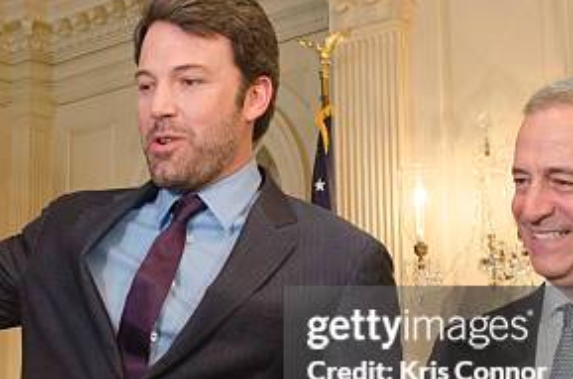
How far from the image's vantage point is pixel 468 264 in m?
4.60

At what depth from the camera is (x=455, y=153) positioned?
4767 millimetres

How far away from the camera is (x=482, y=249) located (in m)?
4.55

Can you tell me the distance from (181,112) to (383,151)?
3.22 metres

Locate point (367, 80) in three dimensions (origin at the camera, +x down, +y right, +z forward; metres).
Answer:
(-0.46, 0.34, 5.03)

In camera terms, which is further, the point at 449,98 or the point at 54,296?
the point at 449,98

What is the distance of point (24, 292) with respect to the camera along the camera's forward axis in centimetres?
186

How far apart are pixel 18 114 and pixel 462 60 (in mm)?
3578

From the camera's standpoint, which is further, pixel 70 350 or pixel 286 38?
pixel 286 38

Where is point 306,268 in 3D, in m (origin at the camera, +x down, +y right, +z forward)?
(0.12, 0.03, 1.78)

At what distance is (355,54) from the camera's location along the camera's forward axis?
16.7 ft

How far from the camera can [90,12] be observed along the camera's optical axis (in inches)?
278

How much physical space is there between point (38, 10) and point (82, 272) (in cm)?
568

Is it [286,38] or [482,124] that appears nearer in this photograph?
[482,124]

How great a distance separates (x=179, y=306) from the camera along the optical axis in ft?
5.73

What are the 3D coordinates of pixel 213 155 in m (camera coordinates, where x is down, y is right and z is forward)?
(-0.05, -0.11, 1.78)

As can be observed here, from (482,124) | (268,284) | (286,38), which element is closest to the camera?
(268,284)

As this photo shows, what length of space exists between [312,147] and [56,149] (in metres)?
2.17

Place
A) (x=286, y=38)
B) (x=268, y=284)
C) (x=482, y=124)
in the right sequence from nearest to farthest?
(x=268, y=284)
(x=482, y=124)
(x=286, y=38)

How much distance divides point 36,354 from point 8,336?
222 inches

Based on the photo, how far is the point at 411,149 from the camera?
489cm

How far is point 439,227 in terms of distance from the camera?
15.5 feet

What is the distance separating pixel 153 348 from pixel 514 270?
2.87 metres
